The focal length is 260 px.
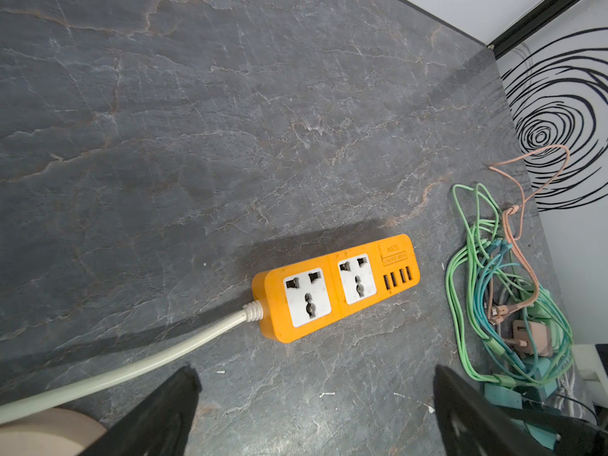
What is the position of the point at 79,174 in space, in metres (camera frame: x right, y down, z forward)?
(-0.141, -0.032, 0.169)

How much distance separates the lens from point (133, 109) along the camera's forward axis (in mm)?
191

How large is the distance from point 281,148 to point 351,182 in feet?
0.27

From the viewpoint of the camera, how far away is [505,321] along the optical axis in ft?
1.17

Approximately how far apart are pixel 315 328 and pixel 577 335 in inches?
24.79

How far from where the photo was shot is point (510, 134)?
48.9 cm

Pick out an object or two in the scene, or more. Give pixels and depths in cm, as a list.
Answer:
- orange power strip (334, 288): 20.0 cm
- pink adapter (528, 335): 33.5 cm

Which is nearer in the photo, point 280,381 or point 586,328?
point 280,381

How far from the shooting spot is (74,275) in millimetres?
158

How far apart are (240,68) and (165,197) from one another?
134 mm

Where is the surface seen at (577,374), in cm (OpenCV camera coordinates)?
(48.6, 24.3, 42.3)

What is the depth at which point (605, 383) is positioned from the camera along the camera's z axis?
240mm

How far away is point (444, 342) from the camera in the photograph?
11.38 inches

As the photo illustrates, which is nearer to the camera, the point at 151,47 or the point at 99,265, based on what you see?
the point at 99,265

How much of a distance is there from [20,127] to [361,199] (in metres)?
0.26

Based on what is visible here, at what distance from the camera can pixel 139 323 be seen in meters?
0.17

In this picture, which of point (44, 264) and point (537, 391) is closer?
point (44, 264)

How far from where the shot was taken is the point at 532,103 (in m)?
0.53
